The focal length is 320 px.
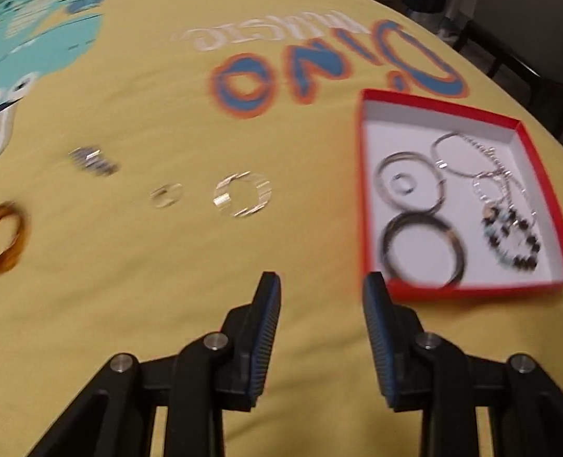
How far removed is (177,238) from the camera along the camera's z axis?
239 mm

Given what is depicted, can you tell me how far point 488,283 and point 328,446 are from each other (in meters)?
0.182

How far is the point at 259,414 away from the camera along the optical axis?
18.0cm

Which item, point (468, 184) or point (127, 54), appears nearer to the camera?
point (468, 184)

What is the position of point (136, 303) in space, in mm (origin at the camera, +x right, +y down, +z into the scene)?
(-106, 56, 213)

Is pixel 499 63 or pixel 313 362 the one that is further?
pixel 499 63

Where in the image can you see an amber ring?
(4,237)

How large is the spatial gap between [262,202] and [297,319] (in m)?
0.098

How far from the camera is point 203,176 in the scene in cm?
26.9

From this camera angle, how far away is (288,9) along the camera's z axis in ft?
1.539

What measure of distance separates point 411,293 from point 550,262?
17.1 centimetres

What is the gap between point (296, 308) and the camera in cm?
21.8

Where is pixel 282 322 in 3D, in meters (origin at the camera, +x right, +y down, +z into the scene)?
(0.000, 0.064, 0.212)

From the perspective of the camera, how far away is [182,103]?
317 millimetres

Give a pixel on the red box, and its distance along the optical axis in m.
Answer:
[474, 193], 0.272 m

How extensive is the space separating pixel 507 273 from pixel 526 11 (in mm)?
907

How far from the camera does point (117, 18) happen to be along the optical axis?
46.0 centimetres

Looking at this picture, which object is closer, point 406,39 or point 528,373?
point 528,373

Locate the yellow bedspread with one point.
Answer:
(171,315)

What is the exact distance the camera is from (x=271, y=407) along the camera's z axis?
0.183 metres
